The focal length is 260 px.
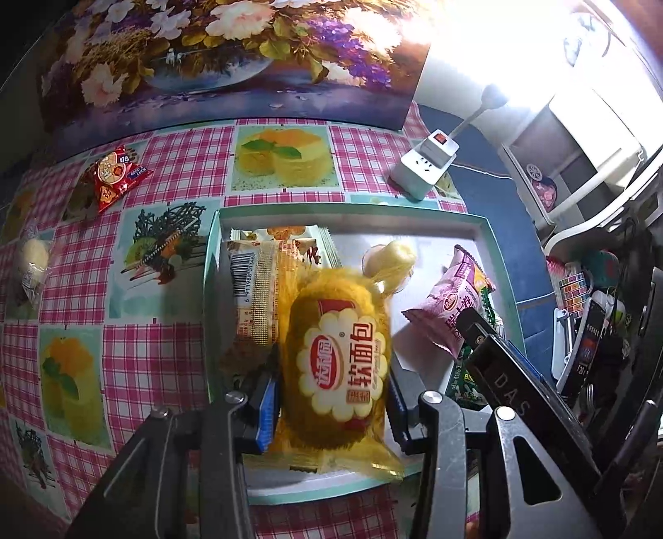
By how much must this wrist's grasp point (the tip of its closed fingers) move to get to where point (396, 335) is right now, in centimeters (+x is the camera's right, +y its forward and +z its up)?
(5.8, 8.5, -0.9)

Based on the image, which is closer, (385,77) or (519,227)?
(385,77)

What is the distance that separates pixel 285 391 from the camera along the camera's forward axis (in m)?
0.091

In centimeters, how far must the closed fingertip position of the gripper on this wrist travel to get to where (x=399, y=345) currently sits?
10.3

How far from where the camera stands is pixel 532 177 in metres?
0.442

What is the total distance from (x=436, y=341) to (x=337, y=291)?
5.48 inches

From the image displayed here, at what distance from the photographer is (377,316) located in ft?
0.310

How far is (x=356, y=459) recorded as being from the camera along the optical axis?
3.48 inches

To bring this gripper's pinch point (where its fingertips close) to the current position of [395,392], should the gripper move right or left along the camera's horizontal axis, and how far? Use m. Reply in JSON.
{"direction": "right", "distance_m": 0.024}

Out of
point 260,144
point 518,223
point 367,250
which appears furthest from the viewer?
point 518,223

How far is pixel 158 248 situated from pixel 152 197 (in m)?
0.066

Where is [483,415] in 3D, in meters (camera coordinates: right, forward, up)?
(0.054, 0.069, -0.046)

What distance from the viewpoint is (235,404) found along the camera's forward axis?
0.236 ft

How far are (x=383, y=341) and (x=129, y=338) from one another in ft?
0.689

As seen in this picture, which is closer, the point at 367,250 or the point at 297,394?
the point at 297,394

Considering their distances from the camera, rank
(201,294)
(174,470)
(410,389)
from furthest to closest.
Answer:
(201,294)
(410,389)
(174,470)

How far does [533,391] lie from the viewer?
6.4cm

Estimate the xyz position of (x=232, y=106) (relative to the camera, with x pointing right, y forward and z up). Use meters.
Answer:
(-0.128, 0.254, 0.233)

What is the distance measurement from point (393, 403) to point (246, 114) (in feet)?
1.158

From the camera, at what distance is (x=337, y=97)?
10.63 inches

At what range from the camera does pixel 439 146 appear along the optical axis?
0.812 ft

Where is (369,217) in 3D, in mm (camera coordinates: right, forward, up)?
(37, 235, 64)

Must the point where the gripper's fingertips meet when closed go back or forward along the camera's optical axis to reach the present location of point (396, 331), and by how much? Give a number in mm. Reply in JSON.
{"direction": "forward", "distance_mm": 86}

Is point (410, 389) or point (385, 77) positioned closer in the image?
point (410, 389)

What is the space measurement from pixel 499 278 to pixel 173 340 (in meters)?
0.335

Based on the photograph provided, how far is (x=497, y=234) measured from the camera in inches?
11.70

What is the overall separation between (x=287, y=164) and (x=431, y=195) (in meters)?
0.179
